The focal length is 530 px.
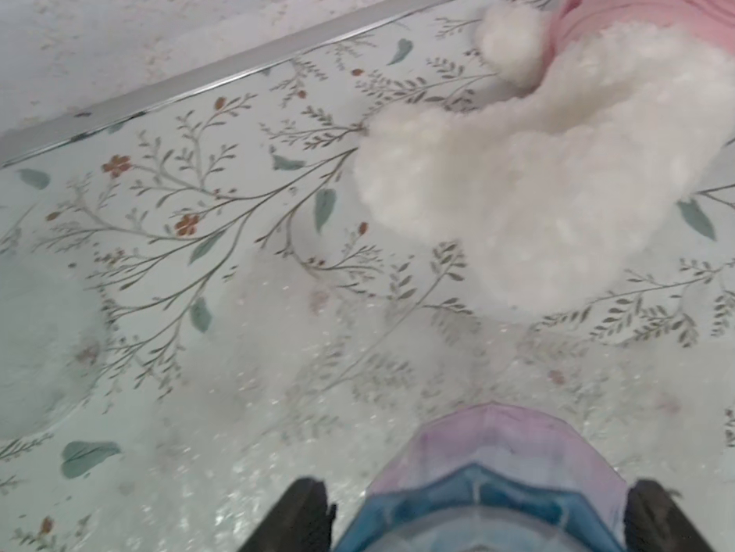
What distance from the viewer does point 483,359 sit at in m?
0.307

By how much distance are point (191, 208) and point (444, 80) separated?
0.197 metres

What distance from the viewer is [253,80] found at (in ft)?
1.369

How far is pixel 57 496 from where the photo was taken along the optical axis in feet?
1.108

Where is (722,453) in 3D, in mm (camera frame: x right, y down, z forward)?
(191, 90, 260)

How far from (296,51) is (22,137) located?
0.213 m

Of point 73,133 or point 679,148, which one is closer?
point 679,148

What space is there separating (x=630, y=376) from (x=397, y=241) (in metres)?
0.162

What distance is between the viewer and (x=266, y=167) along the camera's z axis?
38.6cm

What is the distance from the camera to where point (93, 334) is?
359 mm

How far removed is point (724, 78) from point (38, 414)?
40.7cm

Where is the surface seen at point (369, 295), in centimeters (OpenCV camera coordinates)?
(0.5, 1.0, 33.7)

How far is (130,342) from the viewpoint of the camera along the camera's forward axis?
362 millimetres

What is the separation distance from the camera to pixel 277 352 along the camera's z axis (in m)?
0.338

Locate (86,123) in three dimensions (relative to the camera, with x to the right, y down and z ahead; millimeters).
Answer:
(-209, -113, 448)

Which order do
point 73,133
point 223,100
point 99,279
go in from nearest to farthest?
point 99,279 < point 223,100 < point 73,133

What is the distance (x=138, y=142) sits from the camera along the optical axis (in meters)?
0.417

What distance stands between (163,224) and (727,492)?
0.374m

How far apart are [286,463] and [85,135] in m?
0.281

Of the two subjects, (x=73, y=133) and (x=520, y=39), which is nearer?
(x=520, y=39)

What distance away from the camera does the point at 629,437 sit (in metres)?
0.274

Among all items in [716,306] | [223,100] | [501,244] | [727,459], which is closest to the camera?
[501,244]
